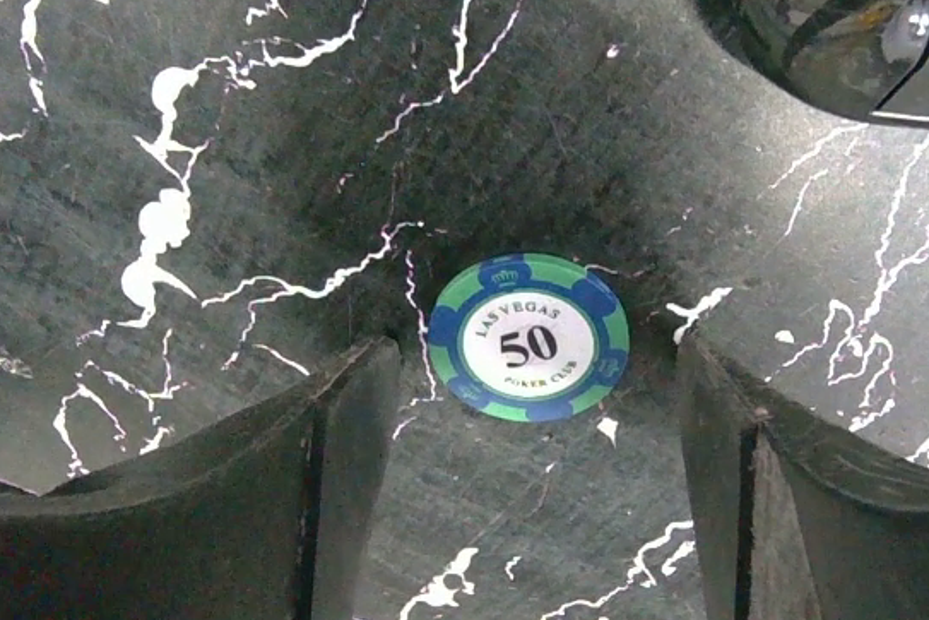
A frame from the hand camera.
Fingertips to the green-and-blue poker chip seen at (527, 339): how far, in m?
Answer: roughly 0.004 m
